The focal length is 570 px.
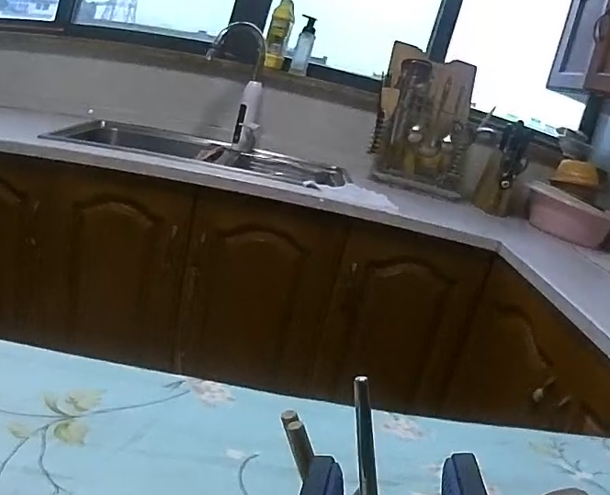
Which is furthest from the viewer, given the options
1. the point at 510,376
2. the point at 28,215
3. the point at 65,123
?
the point at 65,123

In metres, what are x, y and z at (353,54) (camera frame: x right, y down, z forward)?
(0.149, -0.670, 1.878)

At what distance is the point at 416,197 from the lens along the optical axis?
1553mm

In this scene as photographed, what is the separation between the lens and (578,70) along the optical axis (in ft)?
5.271

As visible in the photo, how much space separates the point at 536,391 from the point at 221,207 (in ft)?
2.526

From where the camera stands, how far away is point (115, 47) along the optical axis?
5.527 ft

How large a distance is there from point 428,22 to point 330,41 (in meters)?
0.351

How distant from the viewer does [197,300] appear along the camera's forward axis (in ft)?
4.322

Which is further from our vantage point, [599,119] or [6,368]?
[599,119]

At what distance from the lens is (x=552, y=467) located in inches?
19.34

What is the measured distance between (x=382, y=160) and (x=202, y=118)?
0.580 m

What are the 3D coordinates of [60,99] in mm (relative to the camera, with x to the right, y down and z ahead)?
(-815, -504, 1711)

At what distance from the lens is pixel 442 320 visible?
1.360 metres

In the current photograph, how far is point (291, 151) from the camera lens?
1778 mm

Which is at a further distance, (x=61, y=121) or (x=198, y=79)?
(x=198, y=79)

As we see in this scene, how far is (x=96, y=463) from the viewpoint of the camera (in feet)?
1.238

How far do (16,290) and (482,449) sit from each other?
3.901 ft

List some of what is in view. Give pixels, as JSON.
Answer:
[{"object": "sink", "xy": [198, 149]}, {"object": "wooden chopstick", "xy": [299, 438]}]
